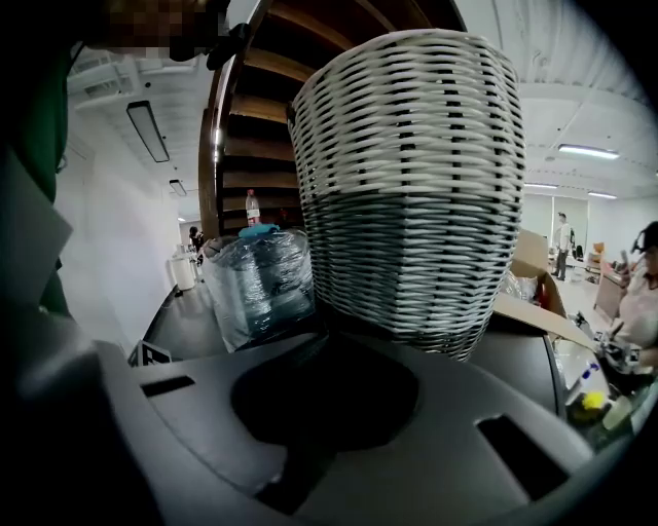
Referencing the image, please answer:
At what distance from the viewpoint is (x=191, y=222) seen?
3.983 metres

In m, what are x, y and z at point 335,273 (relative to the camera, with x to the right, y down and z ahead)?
(0.007, 0.019, 0.197)

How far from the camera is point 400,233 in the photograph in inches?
5.02

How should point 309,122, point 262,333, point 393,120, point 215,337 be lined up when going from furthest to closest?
point 215,337
point 262,333
point 309,122
point 393,120

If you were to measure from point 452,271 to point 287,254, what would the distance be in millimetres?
644

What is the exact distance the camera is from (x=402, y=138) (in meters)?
0.095

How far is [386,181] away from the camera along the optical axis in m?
0.116

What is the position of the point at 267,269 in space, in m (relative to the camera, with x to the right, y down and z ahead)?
(-0.265, 0.044, 0.629)

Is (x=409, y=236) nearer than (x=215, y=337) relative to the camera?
Yes

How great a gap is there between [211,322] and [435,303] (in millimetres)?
2456

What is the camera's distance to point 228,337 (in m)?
0.652

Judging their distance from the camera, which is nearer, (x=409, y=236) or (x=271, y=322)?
(x=409, y=236)

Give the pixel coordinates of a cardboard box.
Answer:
(529, 266)

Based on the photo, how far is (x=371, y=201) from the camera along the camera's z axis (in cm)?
13.1

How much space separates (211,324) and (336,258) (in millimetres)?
2323

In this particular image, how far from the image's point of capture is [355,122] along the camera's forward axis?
0.350 ft

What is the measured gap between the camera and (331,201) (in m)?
0.162

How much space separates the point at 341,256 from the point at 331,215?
0.048 m
